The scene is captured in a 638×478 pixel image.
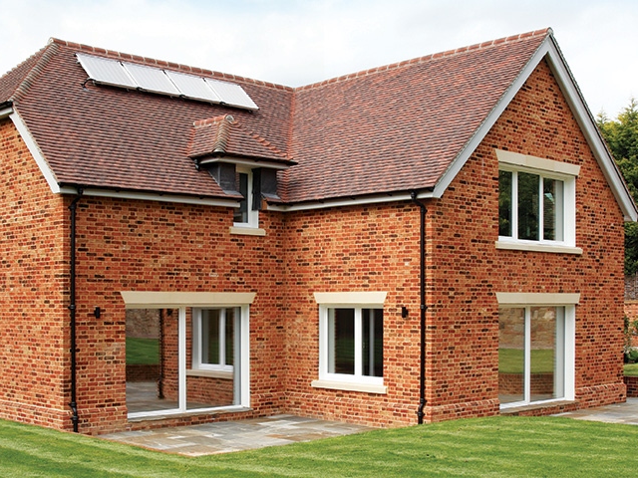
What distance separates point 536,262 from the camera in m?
17.6

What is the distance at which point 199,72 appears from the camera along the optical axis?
20.9 m

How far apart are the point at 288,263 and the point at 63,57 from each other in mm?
6519

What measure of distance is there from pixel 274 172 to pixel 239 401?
181 inches

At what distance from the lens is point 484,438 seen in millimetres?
13194

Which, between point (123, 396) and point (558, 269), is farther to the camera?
point (558, 269)

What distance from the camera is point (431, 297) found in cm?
1535

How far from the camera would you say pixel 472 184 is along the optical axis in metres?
16.3

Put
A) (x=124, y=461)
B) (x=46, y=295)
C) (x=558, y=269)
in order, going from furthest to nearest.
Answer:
(x=558, y=269) > (x=46, y=295) > (x=124, y=461)

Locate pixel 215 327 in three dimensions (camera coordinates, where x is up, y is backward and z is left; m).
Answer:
(-1.76, -17.50, 2.06)

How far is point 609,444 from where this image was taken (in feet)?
42.7

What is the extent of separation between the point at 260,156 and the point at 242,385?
450 cm

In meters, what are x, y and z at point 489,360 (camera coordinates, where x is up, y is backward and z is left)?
(-2.26, -16.46, -3.16)

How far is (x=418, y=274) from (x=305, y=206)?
2.92m

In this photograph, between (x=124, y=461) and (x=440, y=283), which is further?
(x=440, y=283)

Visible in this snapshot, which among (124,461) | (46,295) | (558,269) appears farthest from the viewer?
(558,269)

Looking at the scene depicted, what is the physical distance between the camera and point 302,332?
1746 centimetres

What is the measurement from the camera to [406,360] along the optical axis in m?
15.6

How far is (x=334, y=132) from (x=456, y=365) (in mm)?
6260

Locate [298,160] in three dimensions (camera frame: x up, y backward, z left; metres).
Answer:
(1.68, -18.81, 0.44)

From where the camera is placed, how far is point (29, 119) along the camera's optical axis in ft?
50.8

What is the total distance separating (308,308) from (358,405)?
224 centimetres

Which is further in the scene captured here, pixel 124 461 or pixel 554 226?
pixel 554 226
